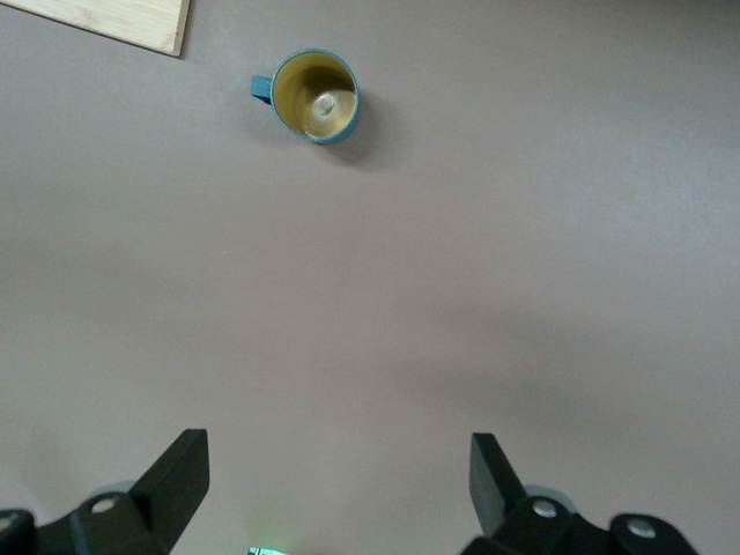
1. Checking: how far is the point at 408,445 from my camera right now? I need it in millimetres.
Around 601 millimetres.
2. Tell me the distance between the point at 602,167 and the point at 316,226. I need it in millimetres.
Looks like 340 millimetres.
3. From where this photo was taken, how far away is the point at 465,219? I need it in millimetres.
Looks like 530 millimetres.
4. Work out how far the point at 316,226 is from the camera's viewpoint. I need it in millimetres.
538 millimetres or so.
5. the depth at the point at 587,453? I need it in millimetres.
I'd say 591 millimetres.
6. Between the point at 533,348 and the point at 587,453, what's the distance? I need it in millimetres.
About 170 millimetres apart.
